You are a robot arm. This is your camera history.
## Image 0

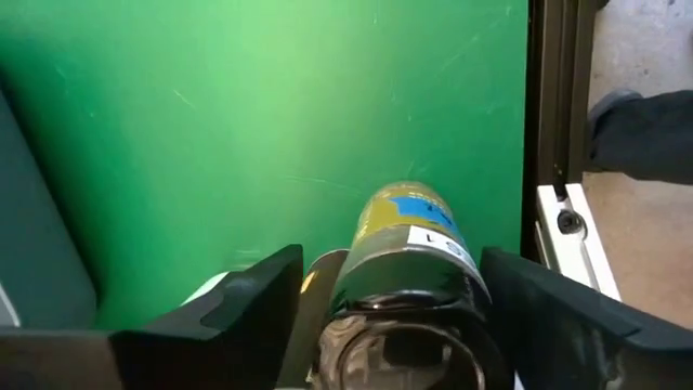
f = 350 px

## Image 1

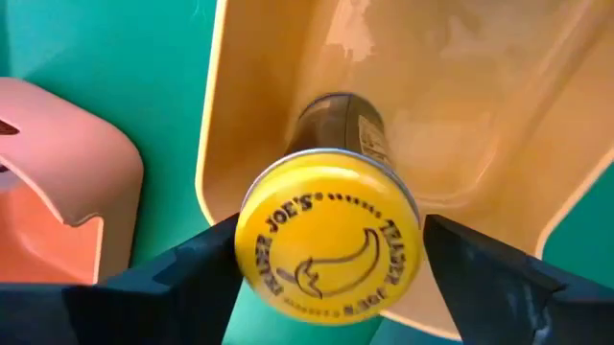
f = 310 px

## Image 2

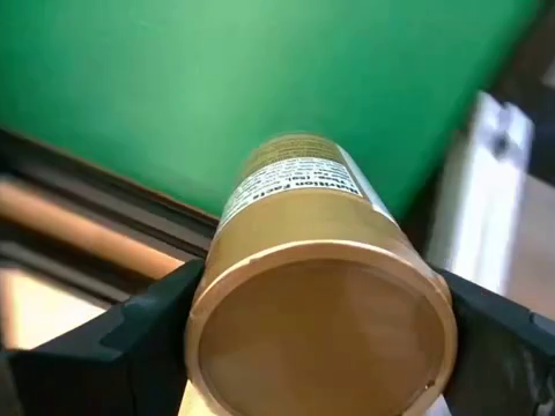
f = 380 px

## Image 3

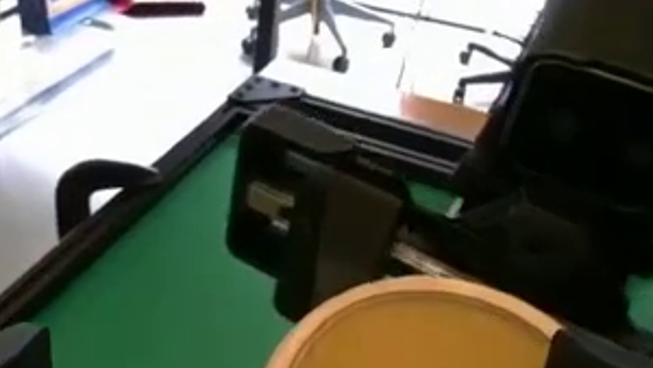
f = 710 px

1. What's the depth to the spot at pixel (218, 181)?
59.3 centimeters
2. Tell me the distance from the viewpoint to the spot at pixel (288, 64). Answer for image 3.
80.2 centimeters
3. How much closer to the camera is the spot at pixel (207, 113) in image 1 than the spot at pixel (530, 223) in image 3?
9.4 centimeters
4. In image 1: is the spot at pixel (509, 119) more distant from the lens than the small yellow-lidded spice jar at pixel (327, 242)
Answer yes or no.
yes
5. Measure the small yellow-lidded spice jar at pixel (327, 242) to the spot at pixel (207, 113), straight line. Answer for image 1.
5.9 centimeters
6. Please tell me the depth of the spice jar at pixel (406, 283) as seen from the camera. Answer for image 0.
7.6 centimeters
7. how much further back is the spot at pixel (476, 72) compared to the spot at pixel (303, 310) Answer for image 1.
6.3 centimeters
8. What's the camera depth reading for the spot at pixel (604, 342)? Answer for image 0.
5.5 centimeters
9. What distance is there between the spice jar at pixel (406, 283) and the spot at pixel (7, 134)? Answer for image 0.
21.1 centimeters
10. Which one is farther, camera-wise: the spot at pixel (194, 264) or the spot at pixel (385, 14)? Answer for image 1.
the spot at pixel (385, 14)
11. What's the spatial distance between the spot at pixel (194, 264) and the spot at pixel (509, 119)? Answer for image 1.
15.7 centimeters
